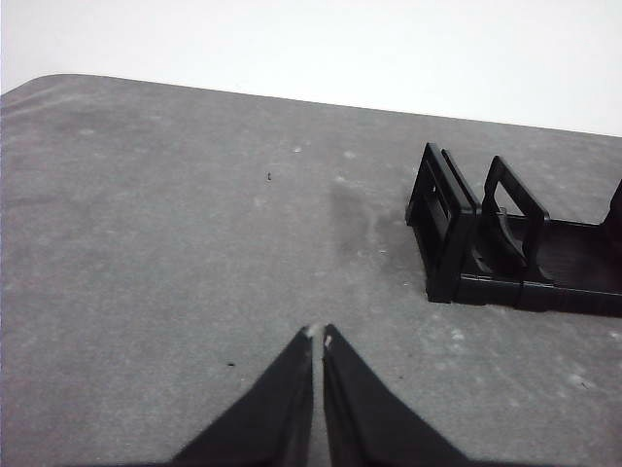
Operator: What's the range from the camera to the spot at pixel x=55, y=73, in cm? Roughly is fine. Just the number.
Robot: 69
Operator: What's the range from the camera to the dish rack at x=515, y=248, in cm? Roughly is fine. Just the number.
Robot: 35
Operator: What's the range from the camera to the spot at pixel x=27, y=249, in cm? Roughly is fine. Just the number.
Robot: 32
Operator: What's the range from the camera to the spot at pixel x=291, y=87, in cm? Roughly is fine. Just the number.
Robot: 71
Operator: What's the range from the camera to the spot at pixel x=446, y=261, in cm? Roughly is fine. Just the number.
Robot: 31
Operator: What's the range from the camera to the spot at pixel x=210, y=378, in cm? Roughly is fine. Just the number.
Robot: 25
